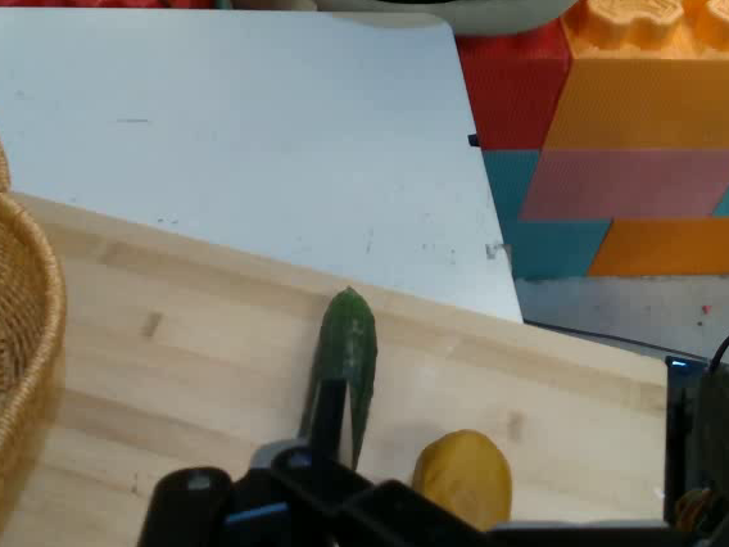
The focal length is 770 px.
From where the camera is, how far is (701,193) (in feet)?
3.369

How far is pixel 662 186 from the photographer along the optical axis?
1.011 m

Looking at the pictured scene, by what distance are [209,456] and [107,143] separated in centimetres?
29.2

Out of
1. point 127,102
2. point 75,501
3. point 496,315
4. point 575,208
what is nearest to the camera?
point 75,501

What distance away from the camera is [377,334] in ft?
1.697

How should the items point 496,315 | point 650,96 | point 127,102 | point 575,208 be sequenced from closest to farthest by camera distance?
1. point 496,315
2. point 127,102
3. point 650,96
4. point 575,208

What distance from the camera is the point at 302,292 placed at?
535mm

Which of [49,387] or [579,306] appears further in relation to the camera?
[579,306]

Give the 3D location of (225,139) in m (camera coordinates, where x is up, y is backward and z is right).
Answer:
(0.110, -0.634, -0.113)

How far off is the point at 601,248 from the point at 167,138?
0.692 metres

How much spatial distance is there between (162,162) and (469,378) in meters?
0.297

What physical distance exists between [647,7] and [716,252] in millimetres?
459

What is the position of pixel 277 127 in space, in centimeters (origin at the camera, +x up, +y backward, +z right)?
(12.1, -64.5, -7.2)

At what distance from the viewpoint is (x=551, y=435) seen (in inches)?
18.81

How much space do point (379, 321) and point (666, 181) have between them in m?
0.629

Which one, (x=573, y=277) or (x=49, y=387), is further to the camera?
(x=573, y=277)

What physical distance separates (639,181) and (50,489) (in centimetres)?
80.3

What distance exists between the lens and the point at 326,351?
18.45 inches

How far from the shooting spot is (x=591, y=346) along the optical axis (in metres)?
0.521

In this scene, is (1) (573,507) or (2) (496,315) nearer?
(1) (573,507)

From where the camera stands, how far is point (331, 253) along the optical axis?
1.850 feet

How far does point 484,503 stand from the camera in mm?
396

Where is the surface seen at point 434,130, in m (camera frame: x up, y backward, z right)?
(0.121, -0.653, 0.059)
